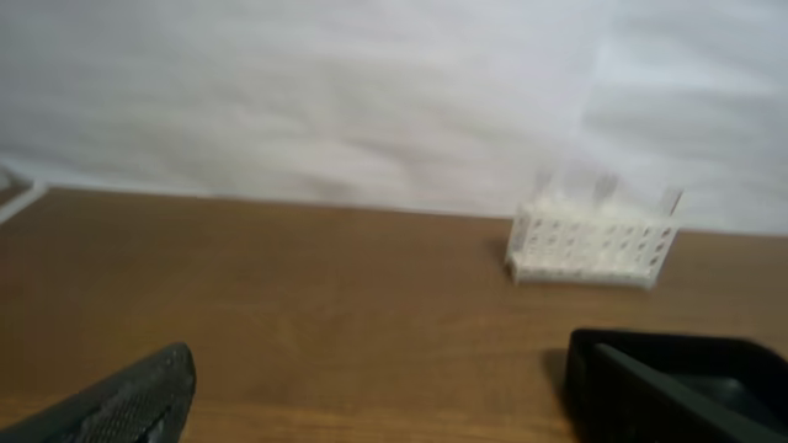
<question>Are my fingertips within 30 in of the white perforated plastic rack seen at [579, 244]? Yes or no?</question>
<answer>Yes</answer>
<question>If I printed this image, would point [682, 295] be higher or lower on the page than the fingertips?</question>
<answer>Higher</answer>
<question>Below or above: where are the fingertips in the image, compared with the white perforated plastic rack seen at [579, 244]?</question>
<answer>Below</answer>
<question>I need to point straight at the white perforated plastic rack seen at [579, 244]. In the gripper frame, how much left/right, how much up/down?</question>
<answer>Right by 8.5 in, down by 6.1 in</answer>
